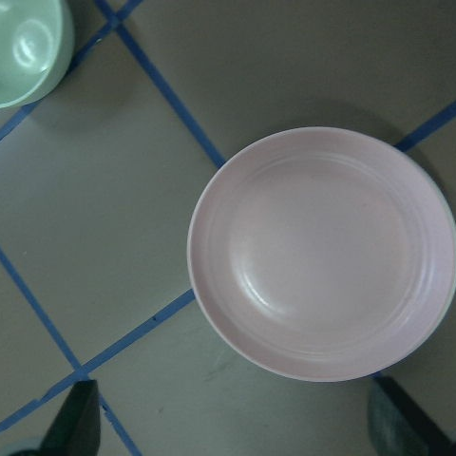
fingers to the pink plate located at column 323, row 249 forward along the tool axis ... 20 centimetres.
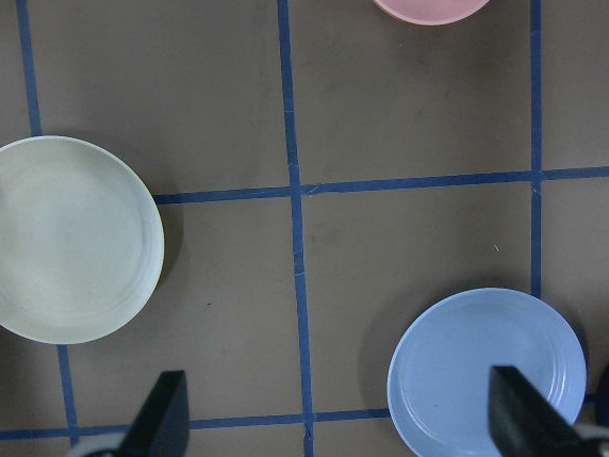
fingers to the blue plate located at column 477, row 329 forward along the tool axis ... 33 centimetres.
